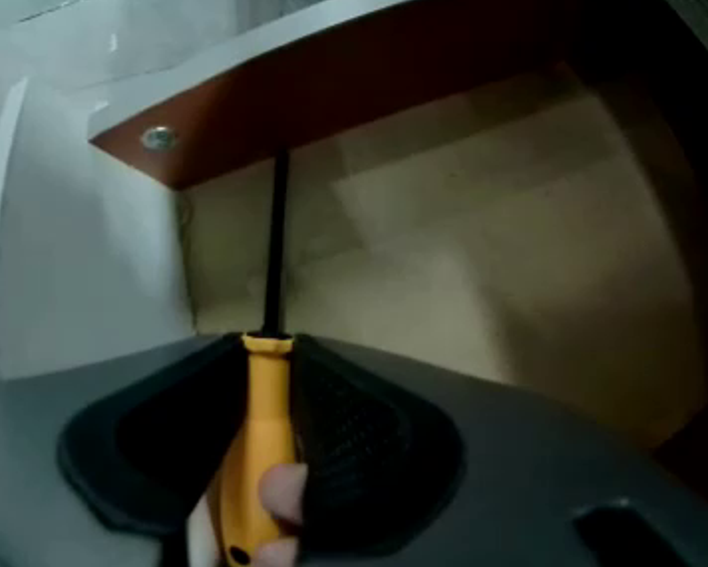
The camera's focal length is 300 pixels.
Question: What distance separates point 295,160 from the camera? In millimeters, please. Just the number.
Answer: 119

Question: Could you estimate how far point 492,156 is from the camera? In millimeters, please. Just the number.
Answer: 112

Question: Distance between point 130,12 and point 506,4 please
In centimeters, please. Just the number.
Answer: 85.7

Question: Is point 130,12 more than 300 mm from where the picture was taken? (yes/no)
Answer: Yes.

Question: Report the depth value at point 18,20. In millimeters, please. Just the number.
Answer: 238

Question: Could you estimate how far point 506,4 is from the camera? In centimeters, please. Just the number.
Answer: 6.8

